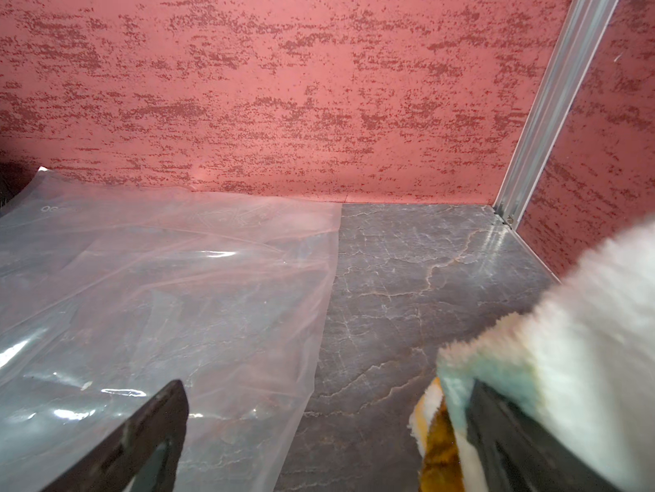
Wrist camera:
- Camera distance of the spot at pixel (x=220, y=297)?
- Around 29.1 cm
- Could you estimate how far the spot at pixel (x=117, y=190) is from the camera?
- Around 45.7 cm
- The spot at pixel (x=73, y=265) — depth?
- Around 32.6 cm
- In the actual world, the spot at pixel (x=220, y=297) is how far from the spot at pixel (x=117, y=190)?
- Around 31.7 cm
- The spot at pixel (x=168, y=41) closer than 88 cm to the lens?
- Yep
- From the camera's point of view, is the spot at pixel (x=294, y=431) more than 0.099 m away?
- Yep
